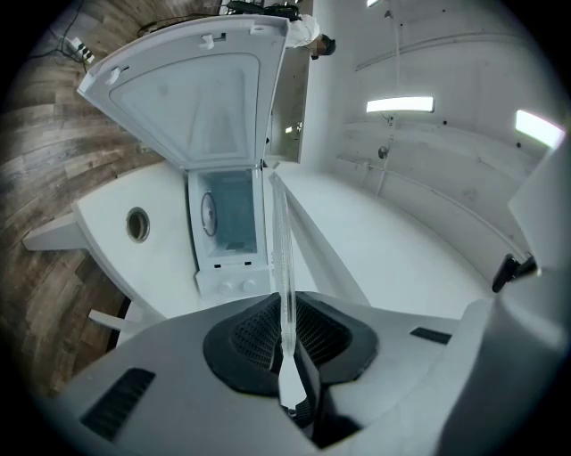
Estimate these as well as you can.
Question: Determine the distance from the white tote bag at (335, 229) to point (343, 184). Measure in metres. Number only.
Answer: not in the image

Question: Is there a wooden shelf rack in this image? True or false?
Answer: false

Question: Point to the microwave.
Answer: (227, 226)

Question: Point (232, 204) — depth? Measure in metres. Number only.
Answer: 0.617

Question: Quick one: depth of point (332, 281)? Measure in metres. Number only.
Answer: 0.818

